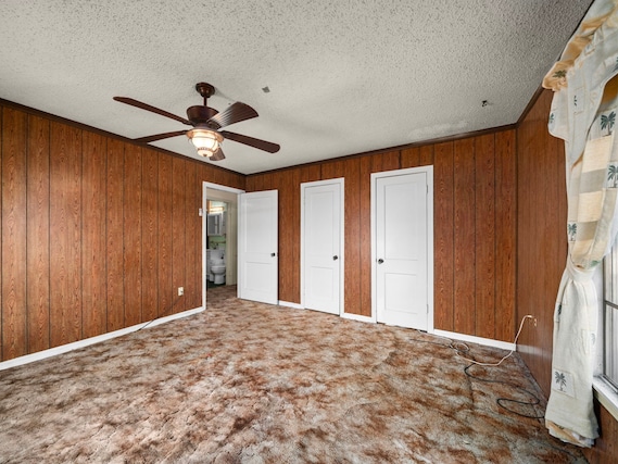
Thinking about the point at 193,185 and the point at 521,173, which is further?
the point at 193,185

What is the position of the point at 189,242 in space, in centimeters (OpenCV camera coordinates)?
(-191, 17, 404)

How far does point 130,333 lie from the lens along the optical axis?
3184mm

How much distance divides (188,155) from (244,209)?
1435 mm

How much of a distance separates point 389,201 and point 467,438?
268 cm

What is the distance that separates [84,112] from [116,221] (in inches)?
48.5

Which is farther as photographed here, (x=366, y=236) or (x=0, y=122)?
(x=366, y=236)

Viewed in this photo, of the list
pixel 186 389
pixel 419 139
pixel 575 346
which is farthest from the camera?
pixel 419 139

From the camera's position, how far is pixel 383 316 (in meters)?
3.75

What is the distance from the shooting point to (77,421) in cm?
165

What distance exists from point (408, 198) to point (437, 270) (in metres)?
0.99

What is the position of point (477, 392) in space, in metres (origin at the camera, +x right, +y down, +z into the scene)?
(1.31, 1.27, 2.15)

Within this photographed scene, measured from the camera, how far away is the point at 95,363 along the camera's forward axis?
241 centimetres

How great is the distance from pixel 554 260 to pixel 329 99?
210cm

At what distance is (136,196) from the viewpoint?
3.31 m

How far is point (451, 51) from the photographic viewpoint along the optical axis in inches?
70.9

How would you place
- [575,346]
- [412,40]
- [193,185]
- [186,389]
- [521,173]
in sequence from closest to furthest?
[575,346]
[412,40]
[186,389]
[521,173]
[193,185]

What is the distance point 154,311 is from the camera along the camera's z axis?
138 inches

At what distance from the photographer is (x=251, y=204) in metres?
4.92

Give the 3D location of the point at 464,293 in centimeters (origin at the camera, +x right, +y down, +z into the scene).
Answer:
(185, 74, 327)

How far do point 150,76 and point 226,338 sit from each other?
8.97 feet

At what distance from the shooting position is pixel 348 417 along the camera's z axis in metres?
1.80

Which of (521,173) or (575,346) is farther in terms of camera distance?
(521,173)
